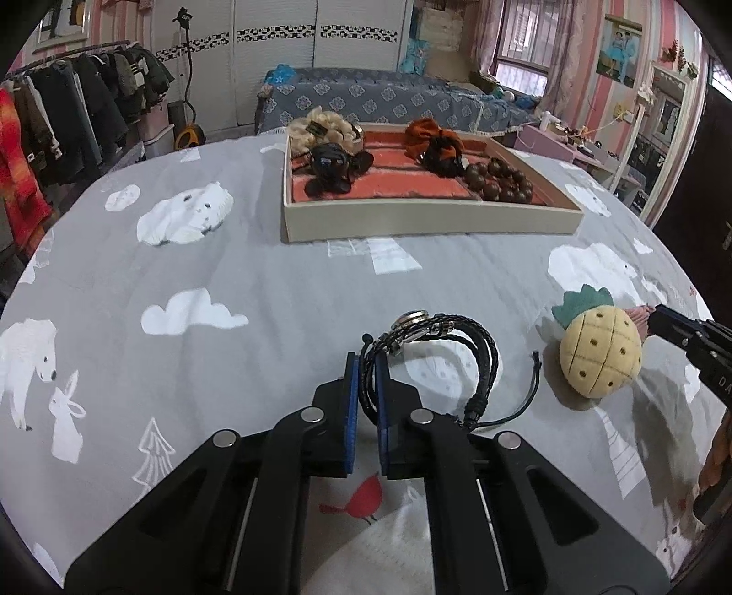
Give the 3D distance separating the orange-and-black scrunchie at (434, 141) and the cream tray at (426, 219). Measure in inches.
7
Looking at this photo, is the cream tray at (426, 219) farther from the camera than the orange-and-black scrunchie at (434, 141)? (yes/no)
No.
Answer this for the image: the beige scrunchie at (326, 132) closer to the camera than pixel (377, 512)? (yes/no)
No.
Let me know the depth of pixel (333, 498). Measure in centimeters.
10
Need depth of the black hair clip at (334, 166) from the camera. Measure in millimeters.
252
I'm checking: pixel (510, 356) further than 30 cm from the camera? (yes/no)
No.
